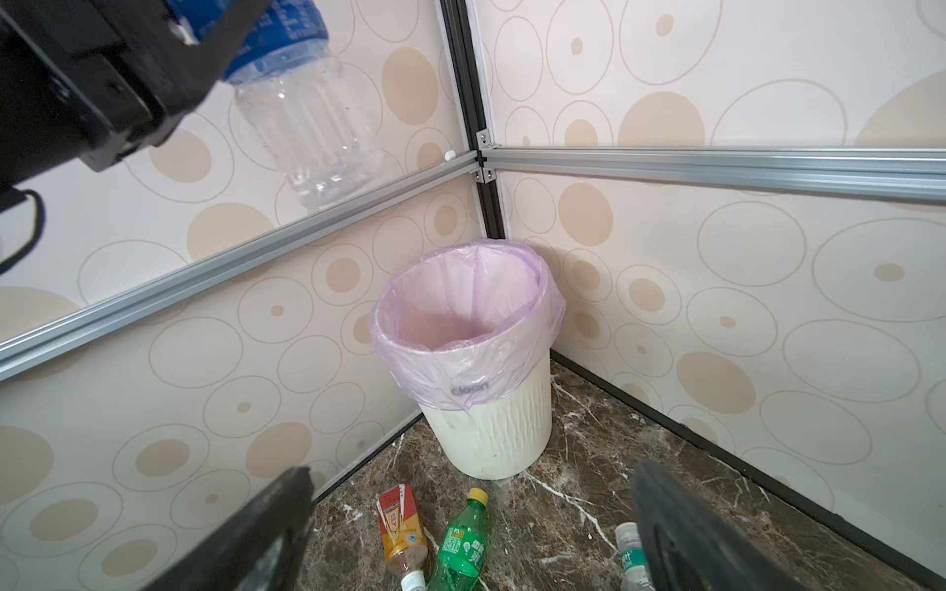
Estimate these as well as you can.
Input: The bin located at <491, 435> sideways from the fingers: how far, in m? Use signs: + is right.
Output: +0.032
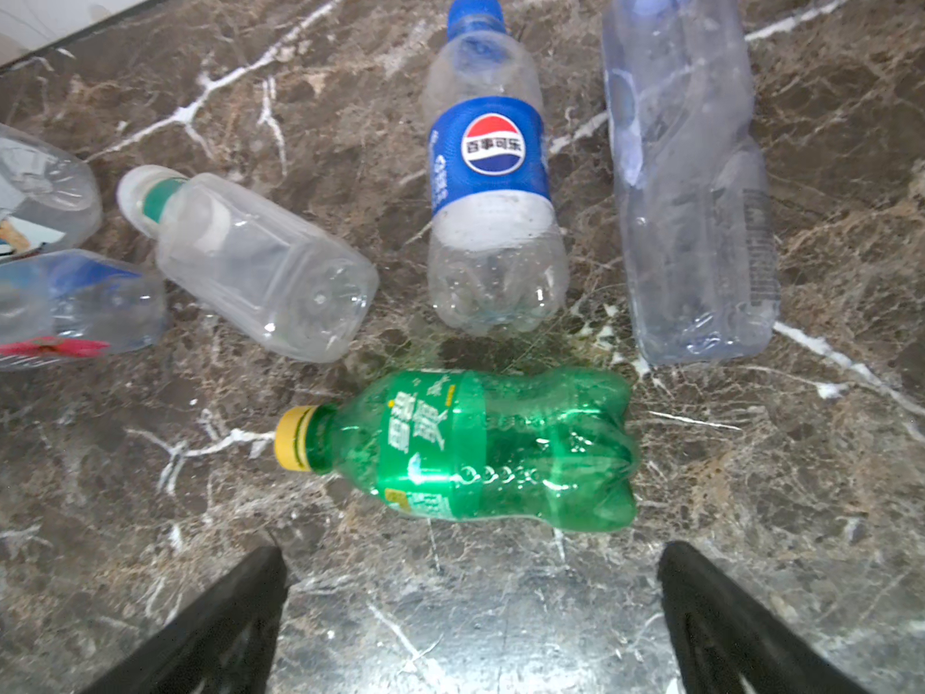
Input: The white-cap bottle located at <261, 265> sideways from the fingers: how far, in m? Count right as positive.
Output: -0.090
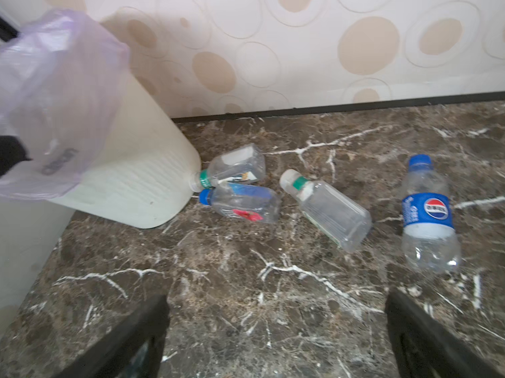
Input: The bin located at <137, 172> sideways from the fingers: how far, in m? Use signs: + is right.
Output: -0.231
